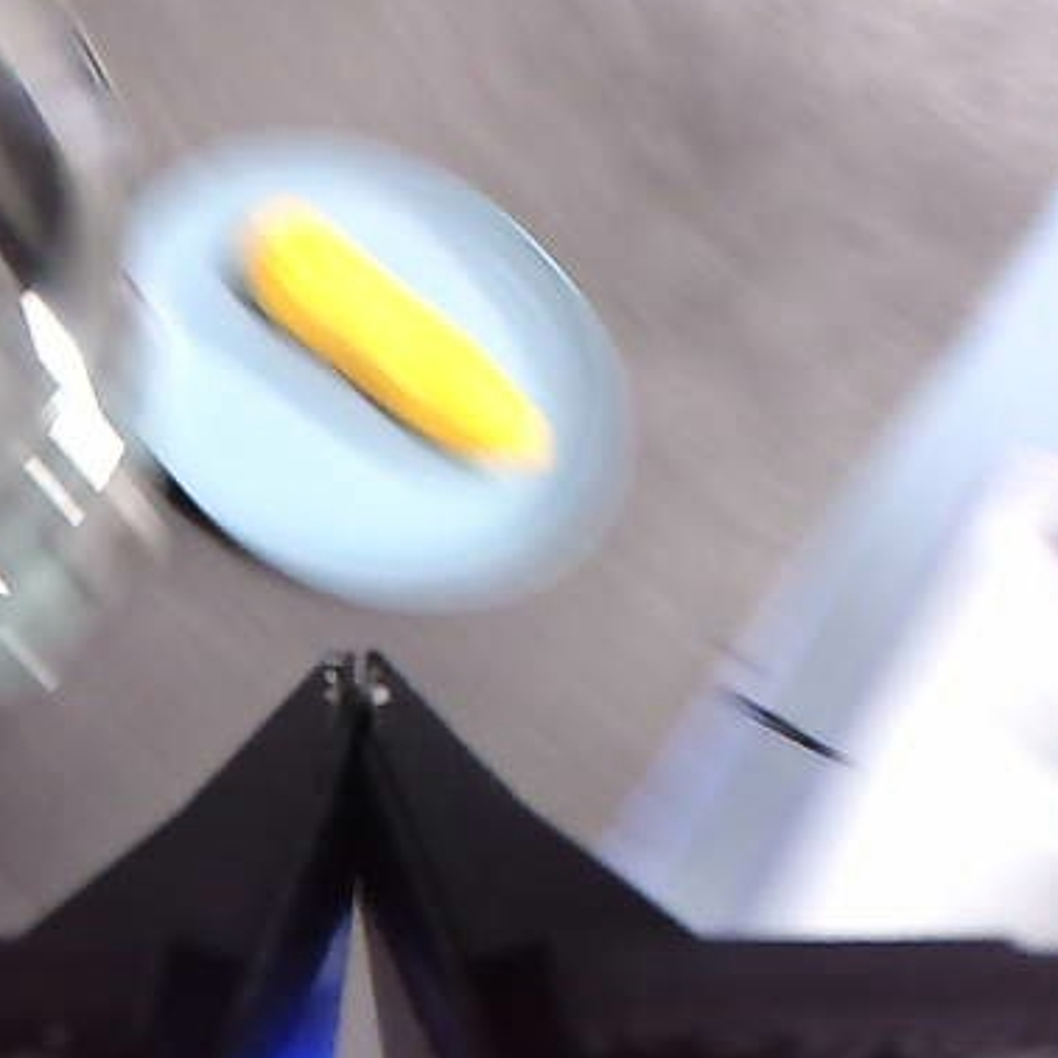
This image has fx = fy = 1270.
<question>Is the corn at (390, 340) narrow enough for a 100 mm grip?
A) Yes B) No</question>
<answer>A)</answer>
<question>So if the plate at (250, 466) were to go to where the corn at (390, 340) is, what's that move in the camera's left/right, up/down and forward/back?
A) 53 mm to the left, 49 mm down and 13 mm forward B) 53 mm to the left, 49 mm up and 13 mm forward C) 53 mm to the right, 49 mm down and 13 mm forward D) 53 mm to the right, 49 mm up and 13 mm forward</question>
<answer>D)</answer>
